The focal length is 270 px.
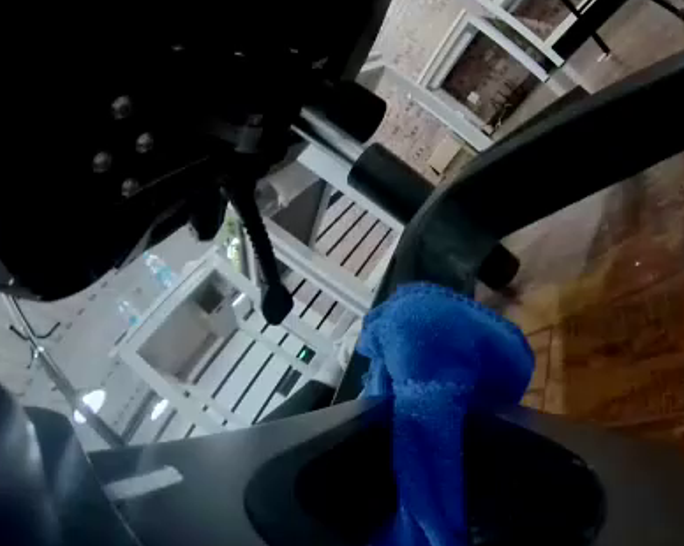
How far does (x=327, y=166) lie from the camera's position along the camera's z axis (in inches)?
27.06

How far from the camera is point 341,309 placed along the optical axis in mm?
2534

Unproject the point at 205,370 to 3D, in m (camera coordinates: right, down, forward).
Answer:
(-1.096, 0.746, 2.068)

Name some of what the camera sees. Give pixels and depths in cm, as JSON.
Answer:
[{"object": "cloth", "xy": [427, 439], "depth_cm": 8.3}]

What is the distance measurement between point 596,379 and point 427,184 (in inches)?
8.33

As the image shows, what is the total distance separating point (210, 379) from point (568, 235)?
2398 millimetres

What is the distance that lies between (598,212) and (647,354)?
19.9cm

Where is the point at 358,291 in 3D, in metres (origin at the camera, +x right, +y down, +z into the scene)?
(0.068, 0.077, 1.125)

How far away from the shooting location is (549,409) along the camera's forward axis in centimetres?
15.0

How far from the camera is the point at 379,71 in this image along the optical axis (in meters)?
1.061

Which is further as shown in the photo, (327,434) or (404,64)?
(404,64)

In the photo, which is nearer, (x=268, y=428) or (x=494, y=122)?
(x=268, y=428)

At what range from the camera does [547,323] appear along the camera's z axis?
206 millimetres

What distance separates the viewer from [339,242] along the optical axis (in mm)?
2865

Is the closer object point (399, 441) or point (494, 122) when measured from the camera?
point (399, 441)

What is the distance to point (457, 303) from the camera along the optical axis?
0.301ft

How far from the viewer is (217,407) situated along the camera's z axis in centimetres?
161.6

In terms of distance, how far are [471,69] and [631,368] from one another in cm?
274.4
